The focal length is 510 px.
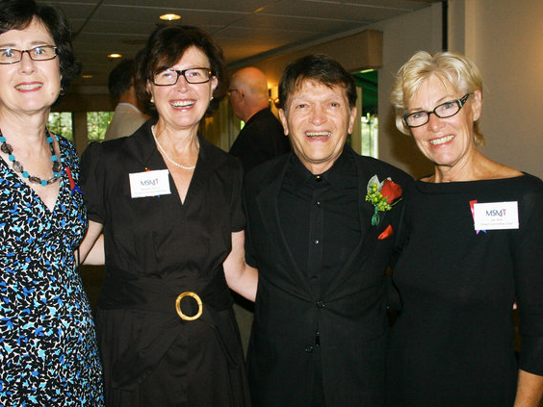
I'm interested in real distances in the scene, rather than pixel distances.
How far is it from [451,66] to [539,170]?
3677 mm

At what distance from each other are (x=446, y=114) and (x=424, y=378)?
2.98 ft

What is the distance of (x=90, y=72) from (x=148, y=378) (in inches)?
420

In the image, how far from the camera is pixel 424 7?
5.90m

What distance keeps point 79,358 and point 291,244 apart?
797mm

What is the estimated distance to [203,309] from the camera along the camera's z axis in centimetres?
182

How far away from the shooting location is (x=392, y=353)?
187 cm

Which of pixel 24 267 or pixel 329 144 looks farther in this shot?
pixel 329 144

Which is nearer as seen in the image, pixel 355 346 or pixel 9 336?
pixel 9 336

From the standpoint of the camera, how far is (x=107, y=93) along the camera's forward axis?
14298mm

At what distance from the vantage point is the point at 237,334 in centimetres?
195

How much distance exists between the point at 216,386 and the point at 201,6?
4.69 meters

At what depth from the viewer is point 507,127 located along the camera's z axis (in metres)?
5.17

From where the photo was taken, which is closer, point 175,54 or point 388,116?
point 175,54

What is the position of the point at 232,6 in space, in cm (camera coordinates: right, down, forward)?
(-43, -215, 561)

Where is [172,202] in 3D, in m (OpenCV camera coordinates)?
(-0.35, 0.00, 1.83)

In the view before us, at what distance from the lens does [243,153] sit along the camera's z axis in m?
4.36

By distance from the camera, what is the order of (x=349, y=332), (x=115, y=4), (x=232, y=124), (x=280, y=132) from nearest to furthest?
(x=349, y=332)
(x=280, y=132)
(x=115, y=4)
(x=232, y=124)

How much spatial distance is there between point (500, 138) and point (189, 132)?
4246mm

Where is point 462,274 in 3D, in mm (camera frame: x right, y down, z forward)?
(620, 231, 1687)

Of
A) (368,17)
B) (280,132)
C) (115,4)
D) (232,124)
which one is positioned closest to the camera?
(280,132)

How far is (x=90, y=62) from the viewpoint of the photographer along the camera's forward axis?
9.61 m

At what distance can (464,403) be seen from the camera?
5.60ft
